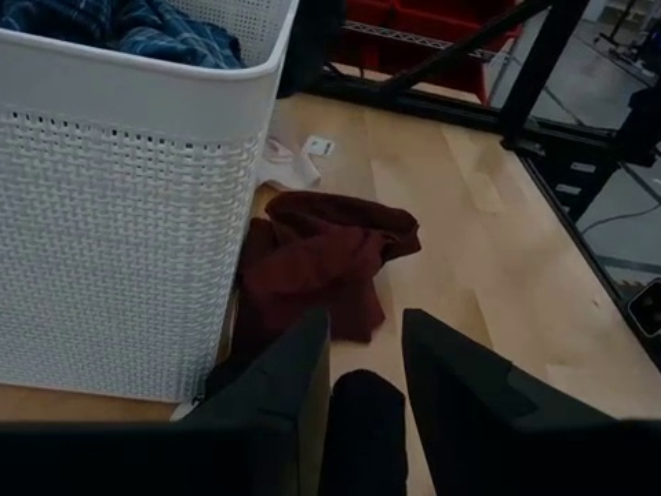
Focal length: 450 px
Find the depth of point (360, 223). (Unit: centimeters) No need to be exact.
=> 41 cm
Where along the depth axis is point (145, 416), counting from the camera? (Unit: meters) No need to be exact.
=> 0.27 m
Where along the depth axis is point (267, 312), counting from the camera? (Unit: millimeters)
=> 327 mm
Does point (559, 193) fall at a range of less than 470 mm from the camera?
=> No
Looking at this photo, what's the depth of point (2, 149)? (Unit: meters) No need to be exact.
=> 0.17 m
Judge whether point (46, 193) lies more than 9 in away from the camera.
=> No
